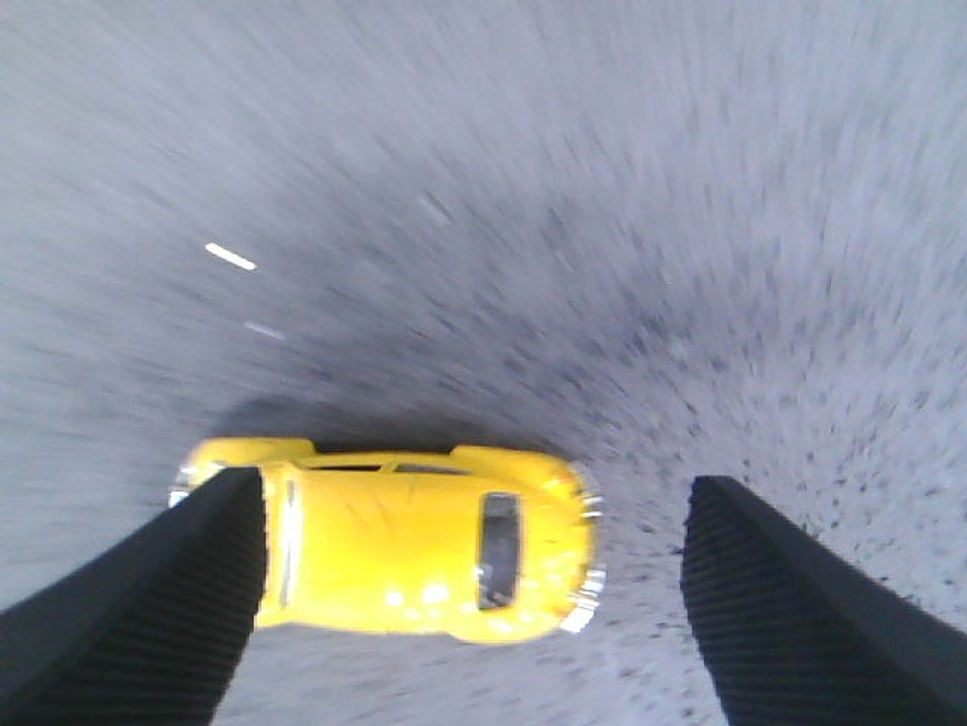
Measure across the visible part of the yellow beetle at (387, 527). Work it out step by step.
Real size ≈ 4.2 cm
Edges: (383, 632), (390, 451)
Size in pixels = sqrt((390 - 383)^2 + (632 - 451)^2) = 181 px
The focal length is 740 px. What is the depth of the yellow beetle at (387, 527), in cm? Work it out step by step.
Distance from the camera = focal length * real size / size in pixels = 740 * 4.2 / 181 = 17.2 cm
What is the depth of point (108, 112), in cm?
22.3
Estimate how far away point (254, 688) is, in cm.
20.1
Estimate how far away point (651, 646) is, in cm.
18.9
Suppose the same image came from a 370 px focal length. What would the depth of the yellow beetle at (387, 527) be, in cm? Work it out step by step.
Distance from the camera = focal length * real size / size in pixels = 370 * 4.2 / 181 = 8.6 cm
